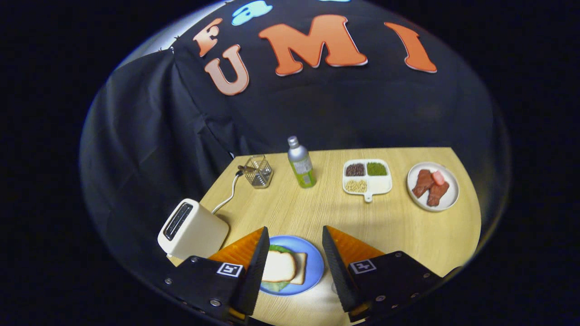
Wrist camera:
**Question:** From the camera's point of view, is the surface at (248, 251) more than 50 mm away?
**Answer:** yes

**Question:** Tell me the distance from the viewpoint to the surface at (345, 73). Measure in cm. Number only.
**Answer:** 38.4

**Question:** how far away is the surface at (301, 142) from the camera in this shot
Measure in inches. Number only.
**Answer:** 30.3

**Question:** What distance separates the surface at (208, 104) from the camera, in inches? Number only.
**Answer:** 31.5

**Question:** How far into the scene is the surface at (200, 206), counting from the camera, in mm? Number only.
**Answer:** 354

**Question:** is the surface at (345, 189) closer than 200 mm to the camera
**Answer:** no

